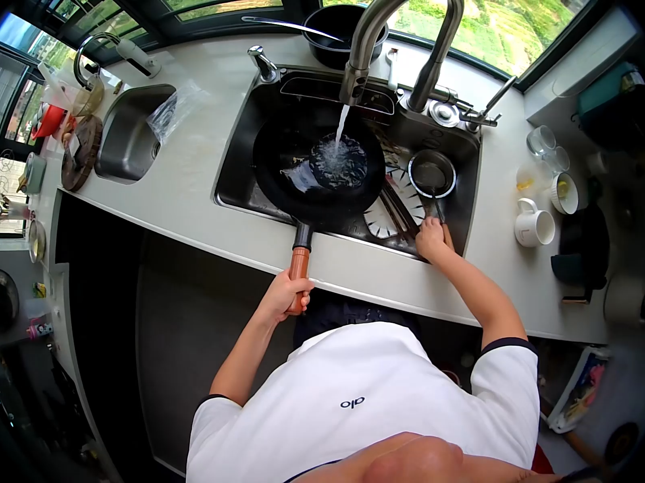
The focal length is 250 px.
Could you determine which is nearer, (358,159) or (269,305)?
(269,305)

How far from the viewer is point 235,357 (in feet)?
1.269

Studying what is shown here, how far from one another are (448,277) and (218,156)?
58.9cm

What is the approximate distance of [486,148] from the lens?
481 mm

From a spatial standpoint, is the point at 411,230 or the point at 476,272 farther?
the point at 411,230

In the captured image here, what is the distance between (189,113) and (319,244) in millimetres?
507

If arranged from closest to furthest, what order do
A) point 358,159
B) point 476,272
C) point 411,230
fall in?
point 476,272 < point 358,159 < point 411,230

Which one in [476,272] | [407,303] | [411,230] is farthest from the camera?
[411,230]

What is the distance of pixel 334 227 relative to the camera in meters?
0.703

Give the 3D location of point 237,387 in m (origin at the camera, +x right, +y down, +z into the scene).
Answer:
(-0.149, 0.258, 0.362)

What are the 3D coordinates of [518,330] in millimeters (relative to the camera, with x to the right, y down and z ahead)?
(284, 130, 257)

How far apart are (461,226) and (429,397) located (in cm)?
50.9

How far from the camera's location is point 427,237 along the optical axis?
51.7 cm

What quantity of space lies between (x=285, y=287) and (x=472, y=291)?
12.96 inches

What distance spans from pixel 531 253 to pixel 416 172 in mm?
433

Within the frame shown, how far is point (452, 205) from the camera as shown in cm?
66.1

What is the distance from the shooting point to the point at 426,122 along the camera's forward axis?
0.541 metres

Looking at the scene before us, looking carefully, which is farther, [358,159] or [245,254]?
[358,159]

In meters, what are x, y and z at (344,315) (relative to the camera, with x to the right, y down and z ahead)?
(0.046, 0.152, 0.496)

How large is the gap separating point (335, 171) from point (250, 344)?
46.1 centimetres

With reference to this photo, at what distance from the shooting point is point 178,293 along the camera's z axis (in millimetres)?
1681

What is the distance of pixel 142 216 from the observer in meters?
0.561

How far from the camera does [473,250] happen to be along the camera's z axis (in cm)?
50.2
